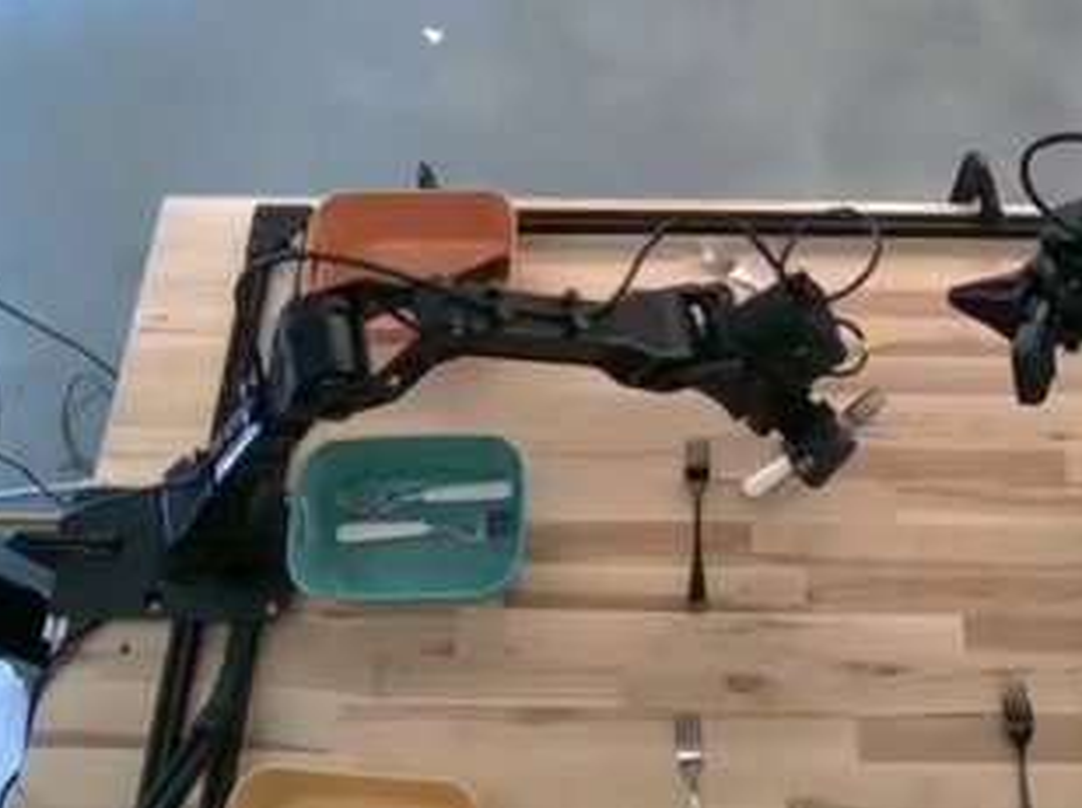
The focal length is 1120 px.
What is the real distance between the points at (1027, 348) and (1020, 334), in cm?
1.5
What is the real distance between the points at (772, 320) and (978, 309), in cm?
16.4
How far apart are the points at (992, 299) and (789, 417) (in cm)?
21.1
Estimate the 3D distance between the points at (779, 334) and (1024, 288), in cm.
18.9
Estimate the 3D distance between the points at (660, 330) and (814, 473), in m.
0.194
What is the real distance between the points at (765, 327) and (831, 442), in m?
0.123
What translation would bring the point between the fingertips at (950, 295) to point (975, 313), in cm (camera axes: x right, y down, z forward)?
1.6, 1.5, -1.4
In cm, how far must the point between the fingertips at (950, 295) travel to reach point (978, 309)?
3.0
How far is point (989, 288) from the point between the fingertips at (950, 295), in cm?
3.3
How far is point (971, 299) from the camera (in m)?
0.879
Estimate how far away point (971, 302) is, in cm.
88.2
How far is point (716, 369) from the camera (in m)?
0.865
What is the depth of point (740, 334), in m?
0.887
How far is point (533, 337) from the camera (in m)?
0.787
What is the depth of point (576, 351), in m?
0.823
